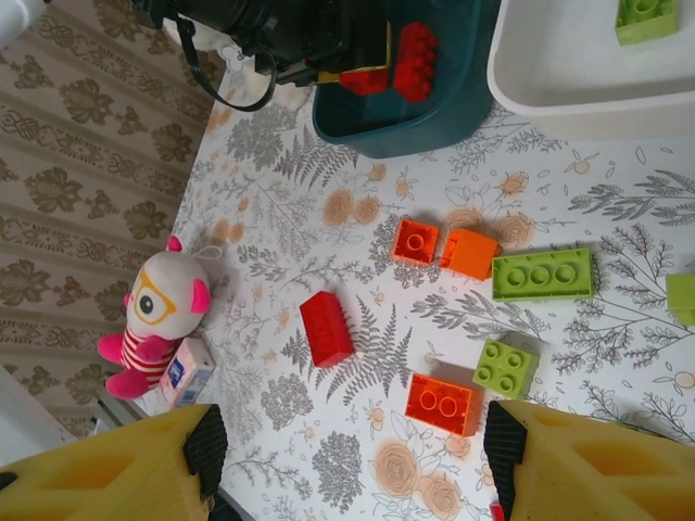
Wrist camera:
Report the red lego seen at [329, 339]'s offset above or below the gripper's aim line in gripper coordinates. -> down by 0.150 m
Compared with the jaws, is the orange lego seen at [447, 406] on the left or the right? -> right
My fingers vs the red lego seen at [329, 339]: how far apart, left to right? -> left by 0.018 m
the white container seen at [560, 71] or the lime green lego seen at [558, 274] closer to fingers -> the lime green lego
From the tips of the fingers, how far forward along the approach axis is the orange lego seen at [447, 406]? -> 0.155 m
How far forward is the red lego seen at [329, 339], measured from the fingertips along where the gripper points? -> 0.242 m
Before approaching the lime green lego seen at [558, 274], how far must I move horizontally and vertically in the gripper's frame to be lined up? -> right by 0.139 m and down by 0.055 m
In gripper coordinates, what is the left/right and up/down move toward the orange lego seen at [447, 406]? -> right by 0.068 m and down by 0.146 m
